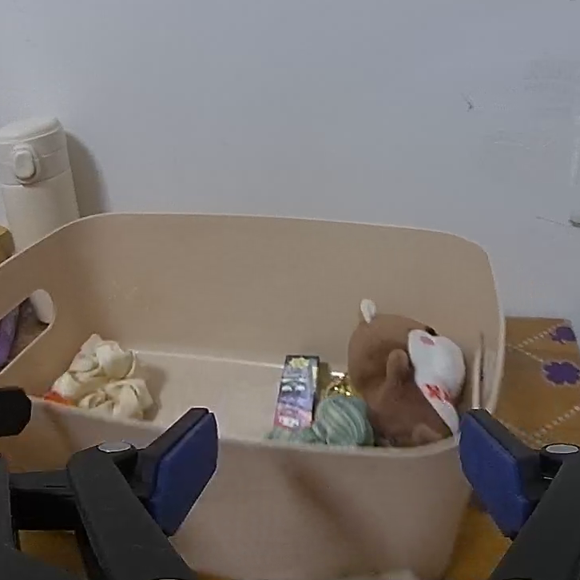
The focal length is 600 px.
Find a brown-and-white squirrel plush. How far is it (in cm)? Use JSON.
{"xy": [406, 370], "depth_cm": 33.0}
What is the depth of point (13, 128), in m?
0.437
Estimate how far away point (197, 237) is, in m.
0.408
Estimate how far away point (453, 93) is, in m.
0.435
